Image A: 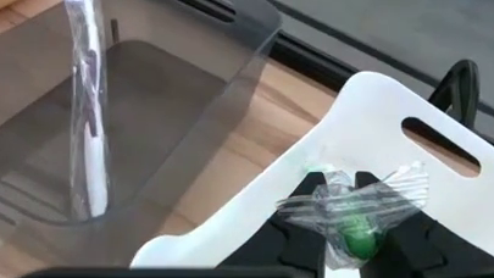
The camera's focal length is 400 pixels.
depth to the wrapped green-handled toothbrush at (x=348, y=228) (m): 0.079
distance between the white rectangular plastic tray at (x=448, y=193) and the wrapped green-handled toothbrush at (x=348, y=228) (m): 0.197
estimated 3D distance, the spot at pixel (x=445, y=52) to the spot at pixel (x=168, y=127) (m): 2.108
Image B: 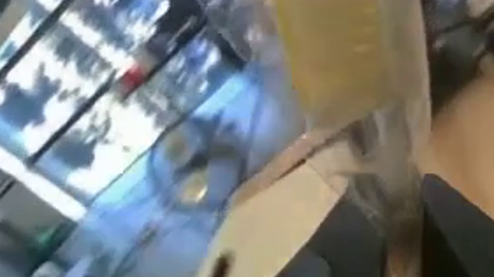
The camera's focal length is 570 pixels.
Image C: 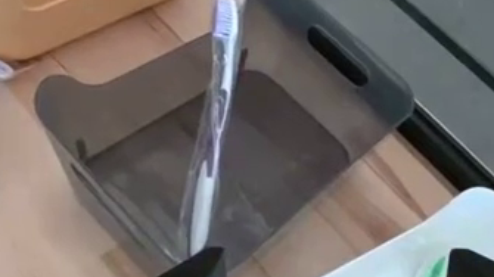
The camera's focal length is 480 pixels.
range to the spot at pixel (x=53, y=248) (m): 0.287
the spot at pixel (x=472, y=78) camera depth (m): 1.851
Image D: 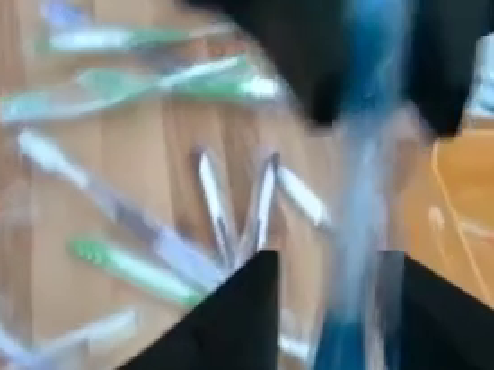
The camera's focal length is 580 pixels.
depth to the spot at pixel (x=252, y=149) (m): 0.437
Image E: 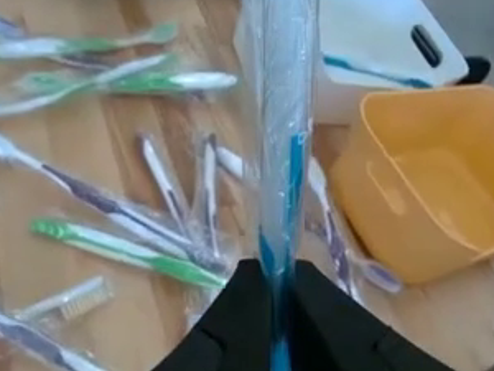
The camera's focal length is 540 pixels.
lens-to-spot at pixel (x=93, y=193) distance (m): 0.344
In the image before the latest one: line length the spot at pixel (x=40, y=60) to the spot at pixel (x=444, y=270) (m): 0.314
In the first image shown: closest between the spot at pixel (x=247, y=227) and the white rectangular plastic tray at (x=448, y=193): spot at pixel (x=247, y=227)
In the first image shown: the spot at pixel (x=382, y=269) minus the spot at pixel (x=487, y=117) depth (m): -1.644
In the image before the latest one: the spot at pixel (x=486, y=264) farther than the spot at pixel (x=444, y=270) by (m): 0.072
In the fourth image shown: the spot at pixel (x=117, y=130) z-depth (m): 0.405
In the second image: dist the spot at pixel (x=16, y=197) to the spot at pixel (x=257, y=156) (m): 1.916
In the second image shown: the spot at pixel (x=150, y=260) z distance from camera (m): 3.946
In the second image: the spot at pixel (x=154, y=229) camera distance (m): 4.247
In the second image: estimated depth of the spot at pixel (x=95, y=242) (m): 4.347
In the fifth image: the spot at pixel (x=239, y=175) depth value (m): 0.421
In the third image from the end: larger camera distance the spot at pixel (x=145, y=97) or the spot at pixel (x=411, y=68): spot at pixel (x=411, y=68)
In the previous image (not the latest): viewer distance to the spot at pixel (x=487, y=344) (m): 0.068
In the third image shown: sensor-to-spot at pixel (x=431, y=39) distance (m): 1.939
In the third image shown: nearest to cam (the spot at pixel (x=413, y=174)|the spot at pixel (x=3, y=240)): spot at pixel (x=3, y=240)
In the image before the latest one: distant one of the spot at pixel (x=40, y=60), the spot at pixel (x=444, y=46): spot at pixel (x=40, y=60)
